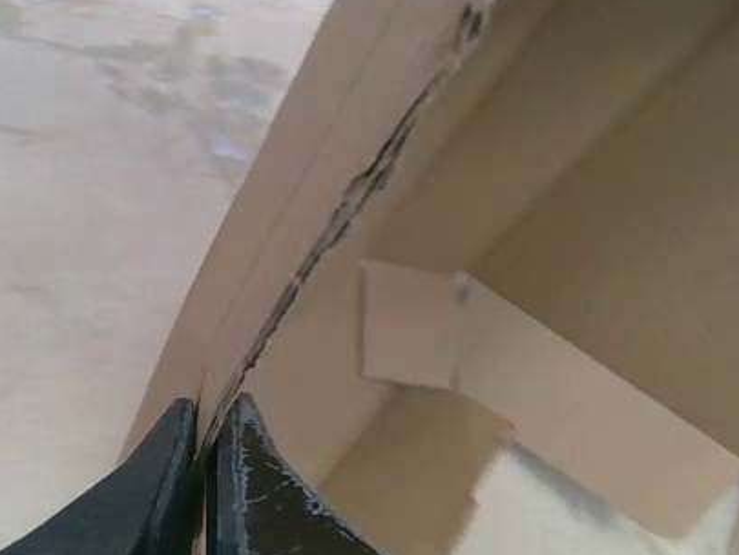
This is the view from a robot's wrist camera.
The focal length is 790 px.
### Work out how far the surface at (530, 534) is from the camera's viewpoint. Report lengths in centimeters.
40.6 centimeters.

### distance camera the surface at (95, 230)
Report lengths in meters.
It's 0.329 meters away.

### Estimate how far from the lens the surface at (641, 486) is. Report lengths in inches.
I'd say 16.5 inches.

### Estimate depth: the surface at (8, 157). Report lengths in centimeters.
The surface at (8, 157) sits about 31.8 centimeters away.

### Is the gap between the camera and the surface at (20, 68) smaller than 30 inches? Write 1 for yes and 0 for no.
1

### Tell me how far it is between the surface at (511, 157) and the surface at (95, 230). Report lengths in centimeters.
About 17.6 centimeters apart.

